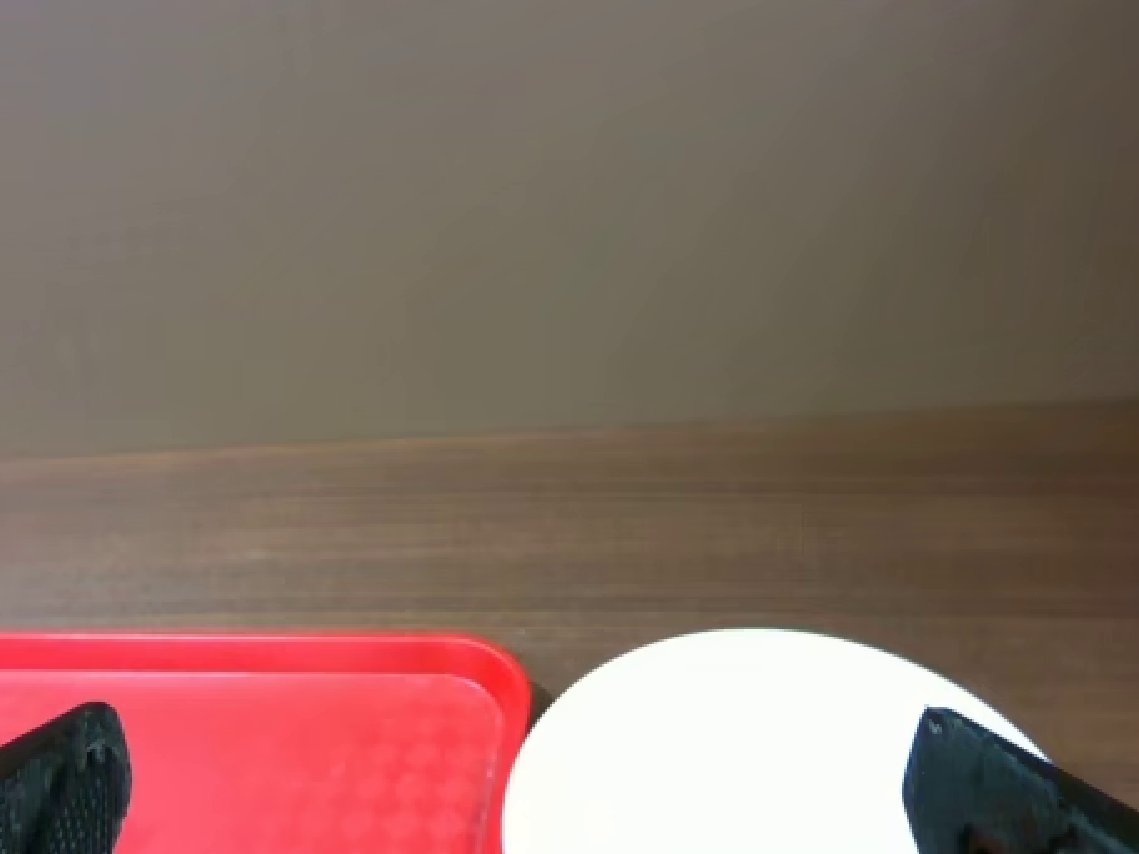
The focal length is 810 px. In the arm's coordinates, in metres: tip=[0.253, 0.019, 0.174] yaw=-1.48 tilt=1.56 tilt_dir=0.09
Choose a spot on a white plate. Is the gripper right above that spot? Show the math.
White plate: at (705, 785)
Going straight down, the gripper lands: below the image
Gap right in the image ≈ 0.052 m
Gap up in the image ≈ 0.153 m
Image right, in the arm's axes = (cos(yaw), sin(yaw)) = (cos(-1.48), sin(-1.48)) = (0.091, -0.996)
Image up, in the arm's axes = (-sin(yaw), cos(yaw)) = (0.996, 0.091)
Move = gap right × image right + gap up × image up = 0.052 × (0.091, -0.996) + 0.153 × (0.996, 0.091) = (0.157, -0.038) m
Target = tip + move = (0.253, 0.019) + (0.157, -0.038) = (0.410, -0.019) m
Length of the move = √(0.157² + (-0.038)²) = 0.162 m
Lined up (within 0.02 m)? 0.162 ≥ 0.02, so no
